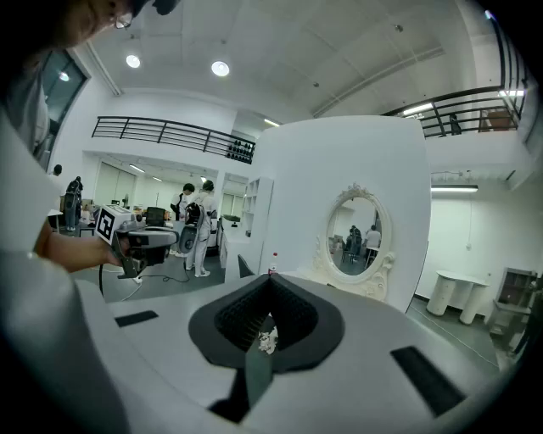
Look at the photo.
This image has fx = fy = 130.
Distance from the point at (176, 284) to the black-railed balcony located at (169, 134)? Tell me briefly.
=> I'd say 21.6 feet.
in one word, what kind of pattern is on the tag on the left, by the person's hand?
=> black-and-white
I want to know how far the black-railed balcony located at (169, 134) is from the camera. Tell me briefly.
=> It's about 15.5 feet away.
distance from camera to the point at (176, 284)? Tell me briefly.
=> About 8.9 feet.
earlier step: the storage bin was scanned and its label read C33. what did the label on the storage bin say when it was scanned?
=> the storage bin's label read C33.
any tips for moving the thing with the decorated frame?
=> hold it with both hands, don't drop it
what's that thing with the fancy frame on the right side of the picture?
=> it's an oval mirror with an ornate white frame.
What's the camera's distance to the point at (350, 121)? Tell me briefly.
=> Maybe 5.2 feet.
